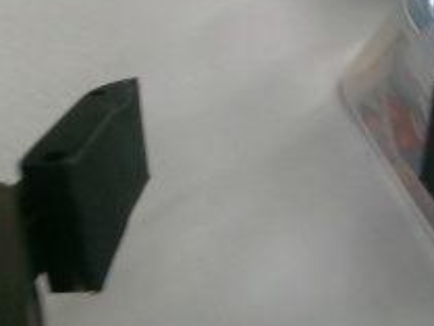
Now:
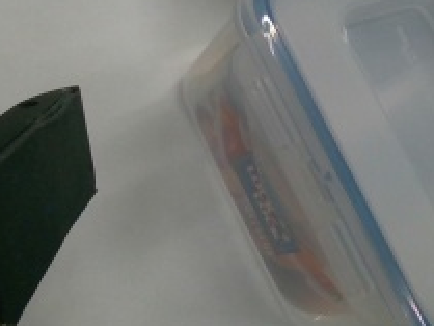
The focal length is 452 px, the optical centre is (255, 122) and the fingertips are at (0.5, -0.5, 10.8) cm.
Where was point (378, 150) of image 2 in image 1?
out of view
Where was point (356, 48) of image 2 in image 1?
out of view
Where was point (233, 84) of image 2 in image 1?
[402, 78]
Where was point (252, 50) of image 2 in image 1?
[425, 43]
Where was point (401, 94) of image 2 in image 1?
out of view
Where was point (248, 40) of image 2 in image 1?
[419, 34]
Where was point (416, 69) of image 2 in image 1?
out of view
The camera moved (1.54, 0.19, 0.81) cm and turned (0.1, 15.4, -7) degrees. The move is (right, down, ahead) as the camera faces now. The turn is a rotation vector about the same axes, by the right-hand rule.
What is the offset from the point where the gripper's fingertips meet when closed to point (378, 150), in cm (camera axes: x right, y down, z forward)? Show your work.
In image 1: out of view, so can't triangulate
Depth by eye ≈ 13.0 cm
Right of the camera = (x - centre x) × depth / focal length = (378 - 255) × 13.0 / 452 = 3.5 cm
Down from the camera = (y - centre y) × depth / focal length = (150 - 122) × 13.0 / 452 = 0.8 cm
From the fingertips = (right, down, depth) - fingertips = (3.5, 0.8, 13.0) - (0.5, -0.5, 10.8) = (3.0, 1.3, 2.2) cm
Would the fingertips close on that exact spot? no
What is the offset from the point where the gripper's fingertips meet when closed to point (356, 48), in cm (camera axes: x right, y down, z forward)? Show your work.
In image 1: out of view, so can't triangulate
Depth by eye ≈ 13.7 cm
Right of the camera = (x - centre x) × depth / focal length = (356 - 255) × 13.7 / 452 = 3.1 cm
Down from the camera = (y - centre y) × depth / focal length = (48 - 122) × 13.7 / 452 = -2.2 cm
From the fingertips = (right, down, depth) - fingertips = (3.1, -2.2, 13.7) - (0.5, -0.5, 10.8) = (2.6, -1.7, 2.9) cm
Would the fingertips close on that exact spot? no
